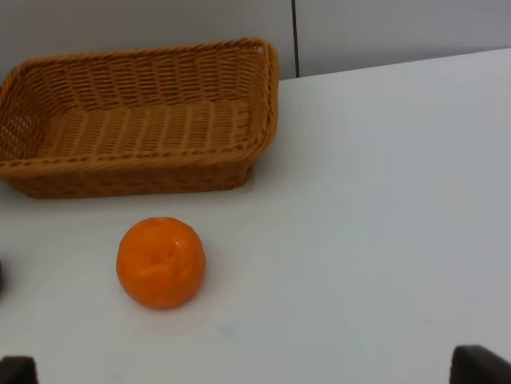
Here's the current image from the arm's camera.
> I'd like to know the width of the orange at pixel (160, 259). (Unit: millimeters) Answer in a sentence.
The real width of the orange at pixel (160, 259) is roughly 69 mm.
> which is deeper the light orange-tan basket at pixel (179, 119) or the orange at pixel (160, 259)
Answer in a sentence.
Between the light orange-tan basket at pixel (179, 119) and the orange at pixel (160, 259), the one lying at greater depth is the light orange-tan basket.
